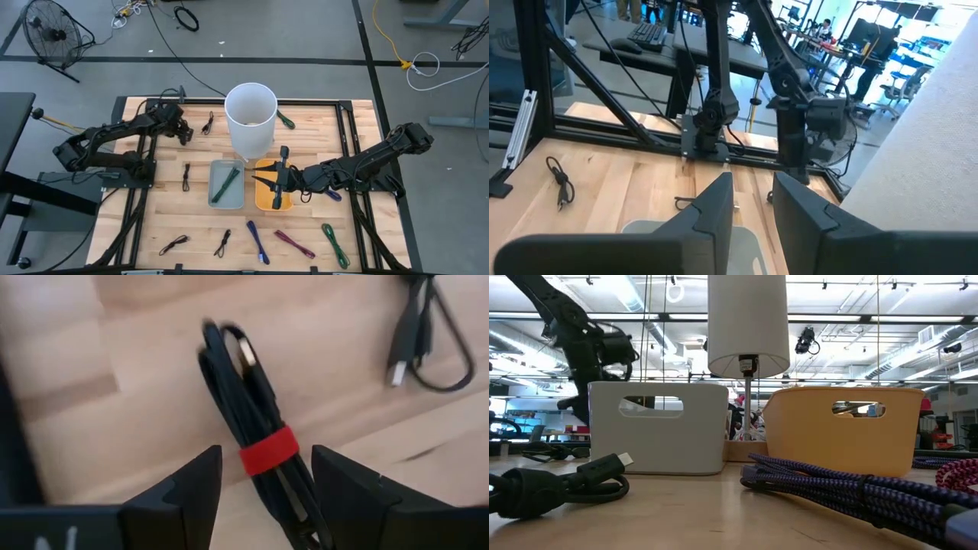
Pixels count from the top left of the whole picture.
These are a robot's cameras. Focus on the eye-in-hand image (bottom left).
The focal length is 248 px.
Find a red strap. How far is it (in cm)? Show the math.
Position in the image: (267, 451)
Opposite edges: (244, 466), (295, 438)
Span in pixels = √((295 − 244)² + (466 − 438)²) = 58 px
Actual span ≈ 2.9 cm
Distance = focal length × actual span / span in pixels = 248 × 2.9 / 58 = 12.4 cm
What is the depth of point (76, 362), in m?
0.145
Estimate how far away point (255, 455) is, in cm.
12.0
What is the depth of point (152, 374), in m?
0.147
